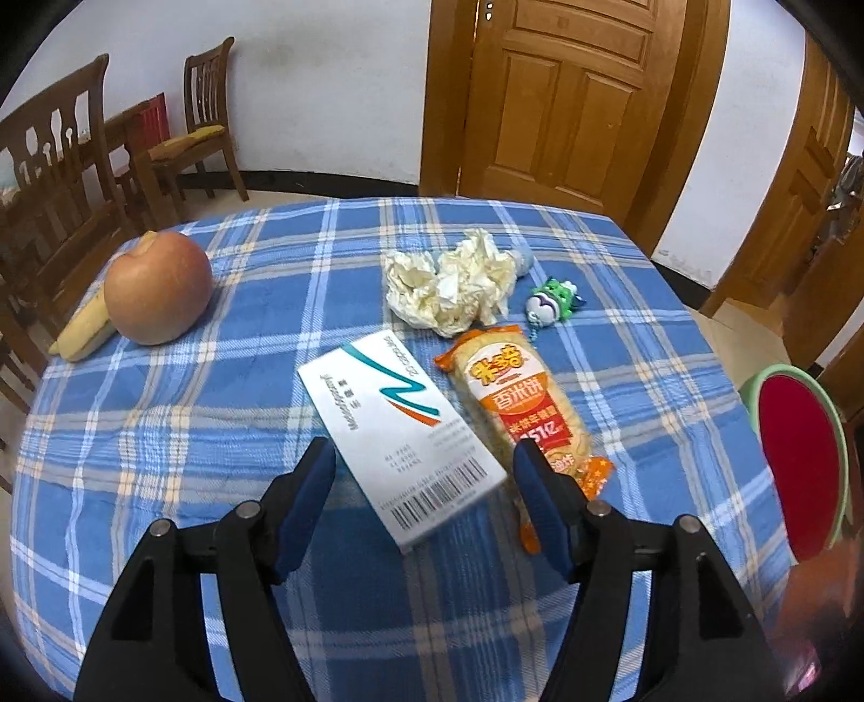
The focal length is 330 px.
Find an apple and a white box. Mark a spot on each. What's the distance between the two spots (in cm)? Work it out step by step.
Apple: pixel (157, 288), depth ~ 13.2 cm
White box: pixel (415, 459), depth ~ 11.8 cm
Difference in the image plane ~ 16.0 cm
Depth difference = 13.2 - 11.8 = 1.4 cm
Straight-line distance = sqrt(difference in the image plane**2 + depth difference**2) = sqrt(16.0**2 + 1.4**2) = 16.1 cm
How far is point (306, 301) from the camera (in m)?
0.192
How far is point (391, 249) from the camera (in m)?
0.229
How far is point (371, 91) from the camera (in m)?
0.961
